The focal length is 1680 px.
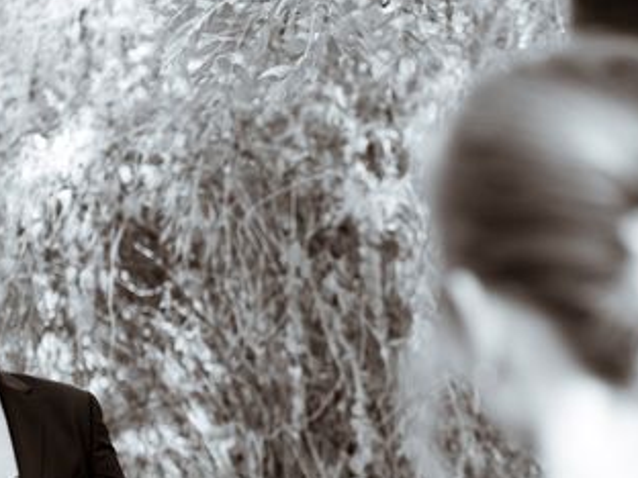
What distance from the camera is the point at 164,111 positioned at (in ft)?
20.7

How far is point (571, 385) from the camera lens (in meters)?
0.80

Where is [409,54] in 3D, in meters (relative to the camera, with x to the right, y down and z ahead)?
(0.33, -0.67, 6.07)

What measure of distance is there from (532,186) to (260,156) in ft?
18.4

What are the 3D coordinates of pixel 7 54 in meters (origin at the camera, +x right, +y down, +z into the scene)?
(-1.23, -0.73, 6.81)

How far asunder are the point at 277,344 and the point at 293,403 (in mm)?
242

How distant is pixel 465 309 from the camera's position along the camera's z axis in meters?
0.83

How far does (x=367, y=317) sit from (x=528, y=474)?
0.90 m

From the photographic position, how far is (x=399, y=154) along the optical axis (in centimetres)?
628

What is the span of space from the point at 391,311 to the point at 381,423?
0.46 metres

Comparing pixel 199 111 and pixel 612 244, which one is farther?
pixel 199 111

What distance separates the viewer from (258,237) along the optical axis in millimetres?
6386

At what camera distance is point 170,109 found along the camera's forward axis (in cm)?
628

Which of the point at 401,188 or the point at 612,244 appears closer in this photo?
the point at 612,244

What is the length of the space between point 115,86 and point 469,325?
576 cm

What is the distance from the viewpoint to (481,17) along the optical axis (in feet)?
19.8

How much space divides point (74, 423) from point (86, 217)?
2.83m

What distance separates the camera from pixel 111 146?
6.39 meters

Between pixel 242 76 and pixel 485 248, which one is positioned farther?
pixel 242 76

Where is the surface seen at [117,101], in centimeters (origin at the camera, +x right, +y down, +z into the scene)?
(-76, -52, 646)

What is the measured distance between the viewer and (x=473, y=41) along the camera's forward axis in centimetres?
606
